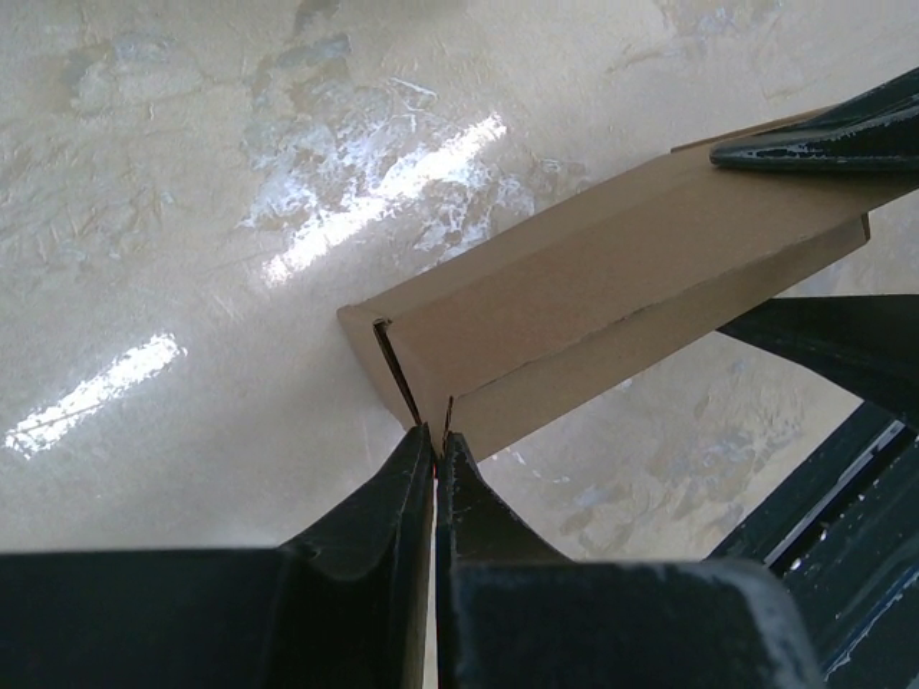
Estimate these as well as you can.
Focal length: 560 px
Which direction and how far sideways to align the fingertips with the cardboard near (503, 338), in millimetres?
17 mm to the right
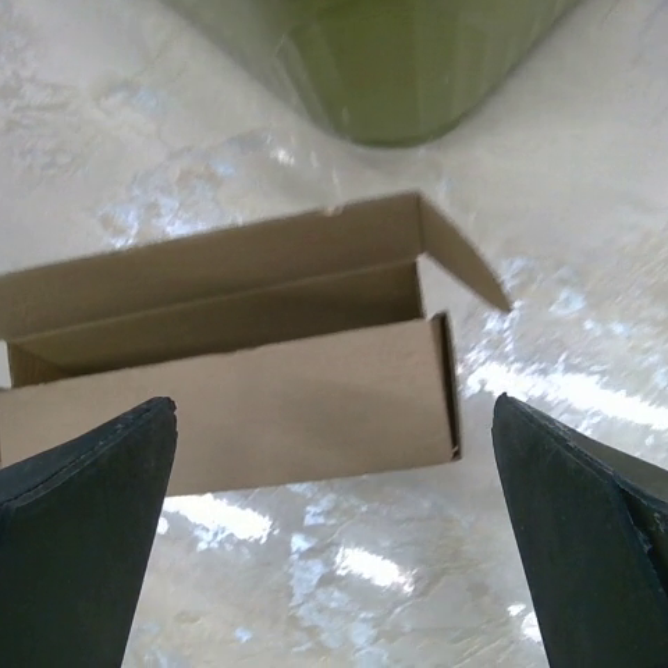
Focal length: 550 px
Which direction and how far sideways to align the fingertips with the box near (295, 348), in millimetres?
13 mm to the left
